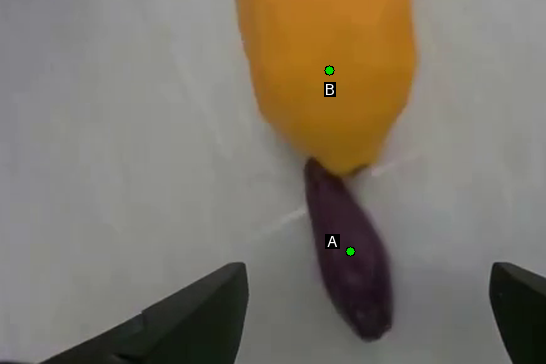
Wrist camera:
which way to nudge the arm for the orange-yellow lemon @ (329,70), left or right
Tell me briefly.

Left, no doubt.

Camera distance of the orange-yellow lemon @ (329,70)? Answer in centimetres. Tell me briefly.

Close to 9.9 cm.

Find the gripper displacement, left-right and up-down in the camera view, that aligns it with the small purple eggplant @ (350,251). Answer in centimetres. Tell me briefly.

0.5 cm left and 0.2 cm up.

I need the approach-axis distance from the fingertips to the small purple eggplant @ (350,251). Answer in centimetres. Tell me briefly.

Roughly 1.4 cm ahead of the tips.

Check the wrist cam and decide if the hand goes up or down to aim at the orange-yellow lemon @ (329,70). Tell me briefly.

Head up to aim at the orange-yellow lemon @ (329,70).

